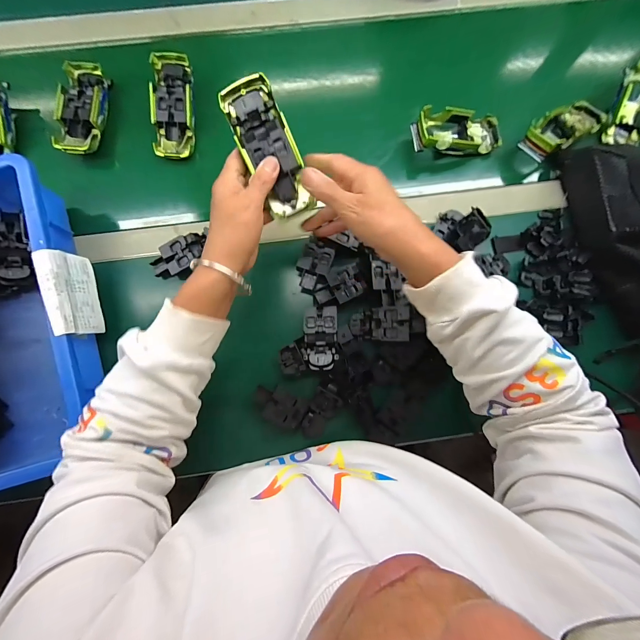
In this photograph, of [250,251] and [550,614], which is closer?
[550,614]

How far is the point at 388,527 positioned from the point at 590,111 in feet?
2.085

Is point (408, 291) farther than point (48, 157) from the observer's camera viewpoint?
No

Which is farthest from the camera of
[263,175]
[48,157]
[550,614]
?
[48,157]

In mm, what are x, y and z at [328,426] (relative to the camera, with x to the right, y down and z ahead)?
(11, 142, 395)

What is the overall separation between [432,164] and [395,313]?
0.855 feet

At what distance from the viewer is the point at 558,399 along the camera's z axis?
0.250m

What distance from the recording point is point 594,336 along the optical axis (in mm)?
405

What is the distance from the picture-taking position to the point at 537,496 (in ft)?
0.743

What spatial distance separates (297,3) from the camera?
1.478 feet

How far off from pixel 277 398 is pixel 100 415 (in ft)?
0.593

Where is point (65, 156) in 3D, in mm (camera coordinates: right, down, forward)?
(-405, -259, 474)

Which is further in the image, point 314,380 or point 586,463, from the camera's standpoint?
point 314,380

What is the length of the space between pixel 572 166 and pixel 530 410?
376mm

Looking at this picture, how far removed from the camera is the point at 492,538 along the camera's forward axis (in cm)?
20.4

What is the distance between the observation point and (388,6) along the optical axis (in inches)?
18.83

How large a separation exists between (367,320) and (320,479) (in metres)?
0.203

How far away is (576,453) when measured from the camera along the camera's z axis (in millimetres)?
233

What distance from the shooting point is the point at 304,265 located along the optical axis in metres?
0.398

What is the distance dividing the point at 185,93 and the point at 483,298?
47.0 centimetres

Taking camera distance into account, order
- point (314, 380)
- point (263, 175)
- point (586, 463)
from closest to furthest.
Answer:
point (586, 463) → point (263, 175) → point (314, 380)

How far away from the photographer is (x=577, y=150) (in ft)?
1.350

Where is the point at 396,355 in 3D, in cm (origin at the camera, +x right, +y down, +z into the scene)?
(9.8, 4.5, 38.6)
